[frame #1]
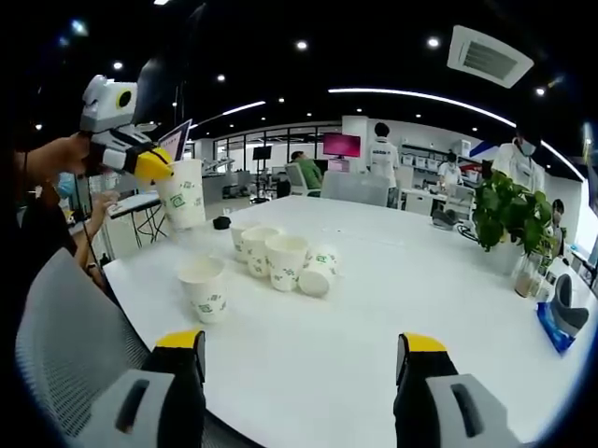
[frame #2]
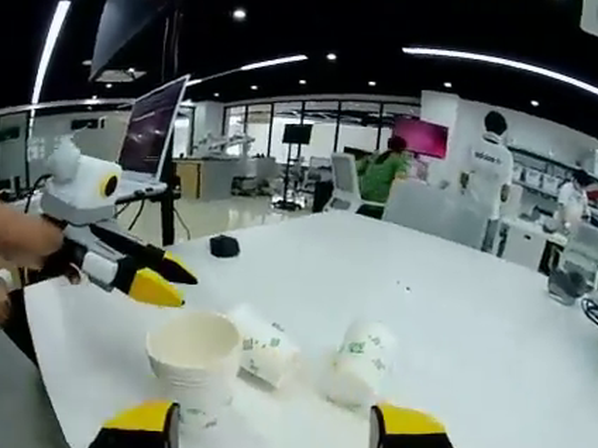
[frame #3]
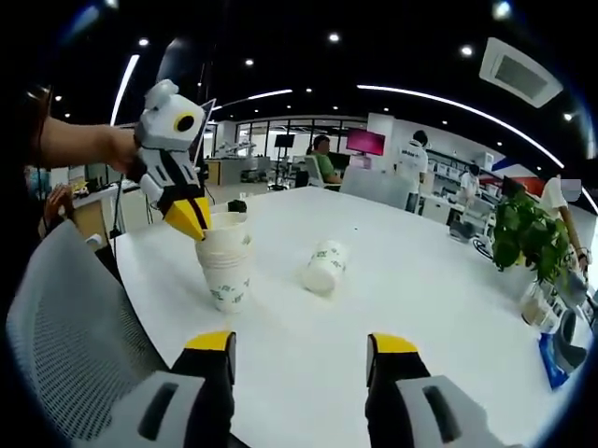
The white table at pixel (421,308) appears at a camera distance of 0.299 meters.
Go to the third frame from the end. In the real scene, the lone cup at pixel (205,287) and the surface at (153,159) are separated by 0.174 meters, point to point.
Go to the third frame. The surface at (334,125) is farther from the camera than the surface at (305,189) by 3.580 meters.
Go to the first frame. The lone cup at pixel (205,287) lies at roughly 0.228 meters from the camera.
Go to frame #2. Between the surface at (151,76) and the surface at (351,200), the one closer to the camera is the surface at (351,200).
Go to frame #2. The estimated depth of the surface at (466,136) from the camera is 4.149 meters.
